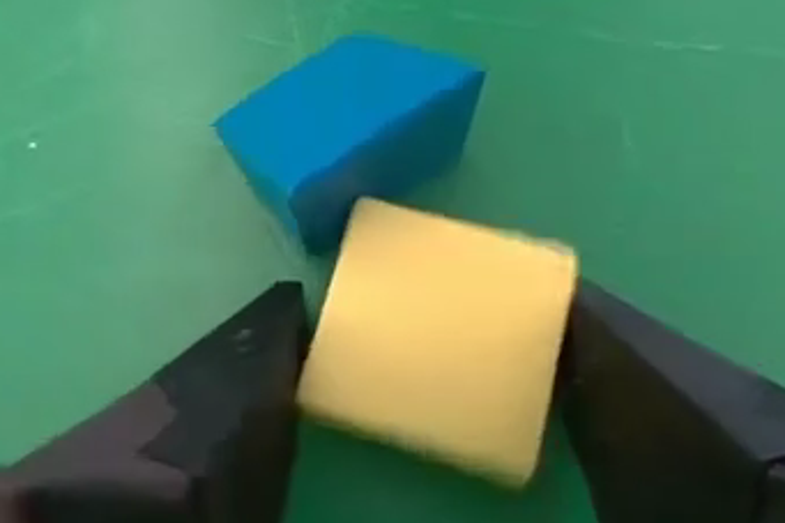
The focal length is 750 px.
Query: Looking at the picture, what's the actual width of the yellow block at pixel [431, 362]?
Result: I'd estimate 0.029 metres.
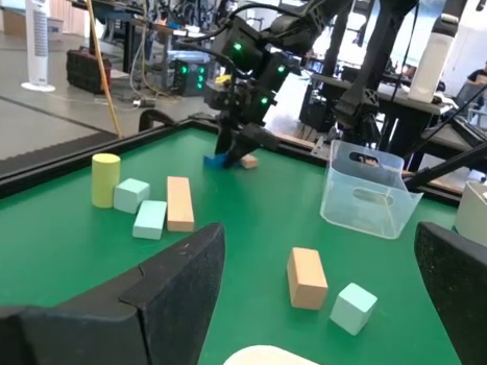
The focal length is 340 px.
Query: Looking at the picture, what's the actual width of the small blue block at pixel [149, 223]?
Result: I'd estimate 0.029 metres.
